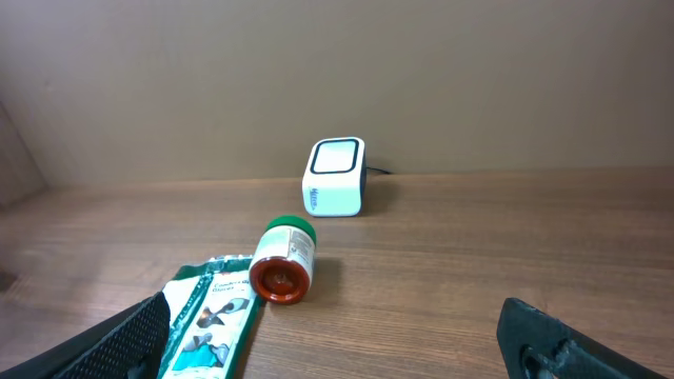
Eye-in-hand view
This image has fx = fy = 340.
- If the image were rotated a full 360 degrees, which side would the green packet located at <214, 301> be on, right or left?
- Left.
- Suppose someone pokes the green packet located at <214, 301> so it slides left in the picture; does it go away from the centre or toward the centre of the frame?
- Away from the centre.
